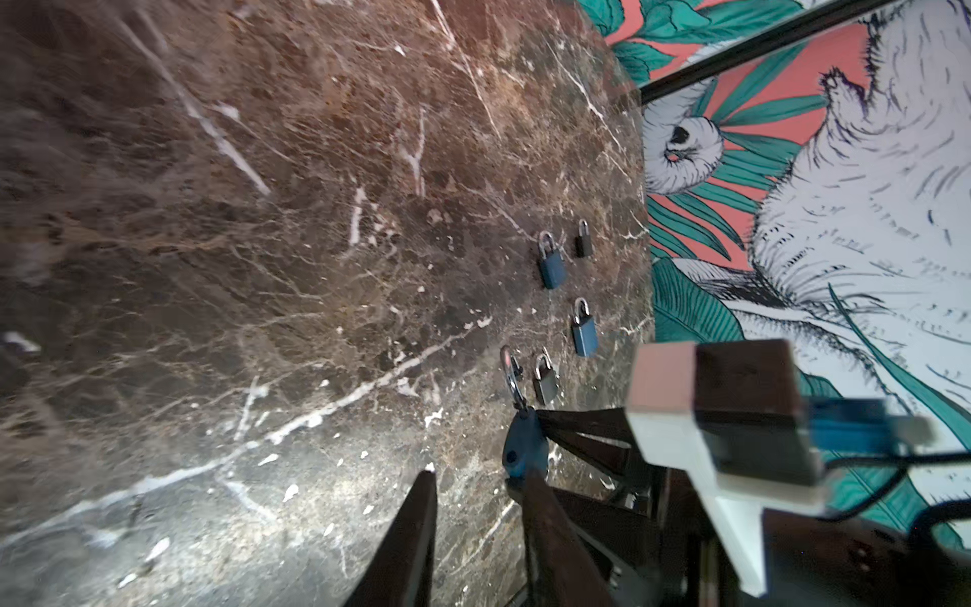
If you had to move the dark grey padlock at <544, 380> by hand to line it up with the gripper, which sideways direction in the image would you move it?
Answer: Left.
Please state whether the small black padlock at <584, 247> is down or up from the dark grey padlock at <544, 380> in the image frame.
Answer: Up.
As seen in the frame, on which horizontal side of the fingertips is the blue padlock at <584, 330>?
Answer: Right.
Which direction, right or left, takes the gripper closer to the small black padlock at <584, 247>?
Answer: Right.
